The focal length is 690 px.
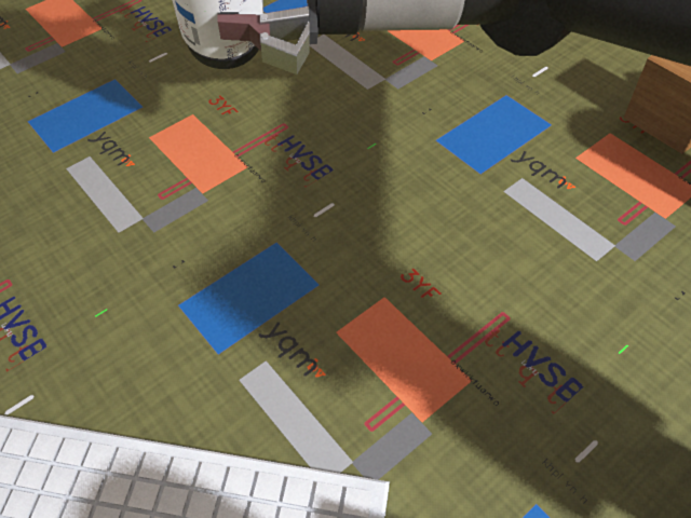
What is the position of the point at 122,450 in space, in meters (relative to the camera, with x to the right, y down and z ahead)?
(-0.146, 0.126, 0.448)

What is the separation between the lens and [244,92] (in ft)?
2.244

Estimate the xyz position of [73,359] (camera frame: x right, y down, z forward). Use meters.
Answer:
(-0.202, 0.075, 0.508)

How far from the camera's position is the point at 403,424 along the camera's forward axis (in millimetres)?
473

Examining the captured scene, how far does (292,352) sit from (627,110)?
0.390m

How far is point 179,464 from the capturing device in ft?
1.449

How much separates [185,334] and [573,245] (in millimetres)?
318

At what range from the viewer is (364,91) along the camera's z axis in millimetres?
681

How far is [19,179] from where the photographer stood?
0.619 m

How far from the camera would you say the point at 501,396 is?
484mm

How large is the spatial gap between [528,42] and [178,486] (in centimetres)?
39.0

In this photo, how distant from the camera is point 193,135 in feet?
2.127

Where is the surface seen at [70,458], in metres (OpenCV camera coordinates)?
(-0.179, 0.130, 0.445)

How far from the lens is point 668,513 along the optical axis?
43.5 cm

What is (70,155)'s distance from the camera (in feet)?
2.085
